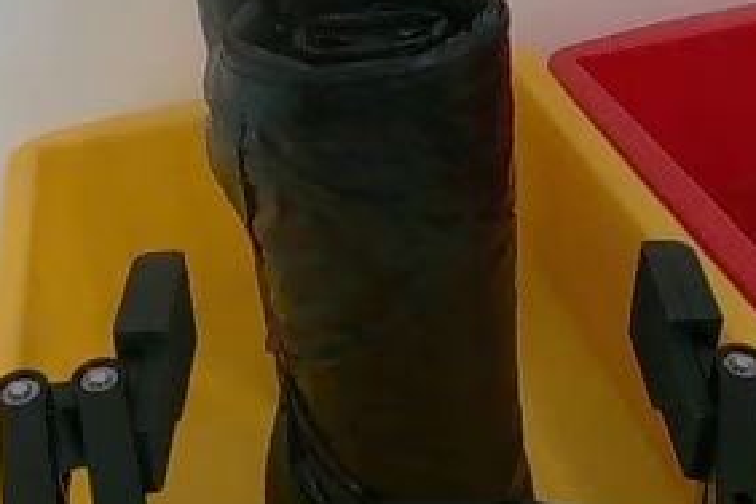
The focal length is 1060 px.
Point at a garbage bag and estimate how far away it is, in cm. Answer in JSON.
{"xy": [357, 87], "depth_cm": 15.9}
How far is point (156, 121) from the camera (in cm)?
36.1
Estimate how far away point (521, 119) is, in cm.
36.0
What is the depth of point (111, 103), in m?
0.385
